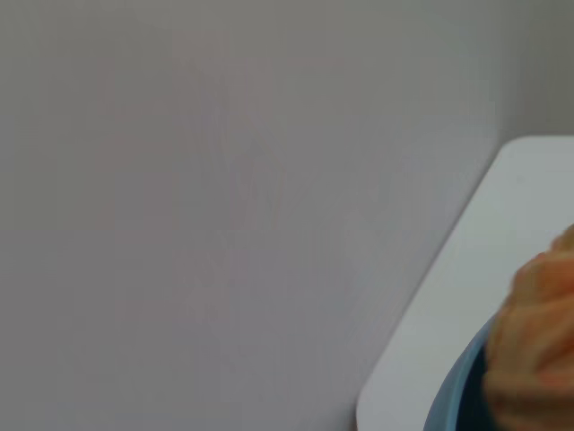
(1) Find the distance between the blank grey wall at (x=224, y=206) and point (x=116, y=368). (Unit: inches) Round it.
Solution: Around 4 in
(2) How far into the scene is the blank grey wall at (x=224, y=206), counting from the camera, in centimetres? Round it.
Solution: Around 30 cm
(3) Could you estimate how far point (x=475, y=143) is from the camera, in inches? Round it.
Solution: Around 22 in
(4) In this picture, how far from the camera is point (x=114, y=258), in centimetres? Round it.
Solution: Around 25 cm
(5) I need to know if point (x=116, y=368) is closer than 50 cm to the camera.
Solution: Yes
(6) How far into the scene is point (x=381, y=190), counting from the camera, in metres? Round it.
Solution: Around 0.43 m
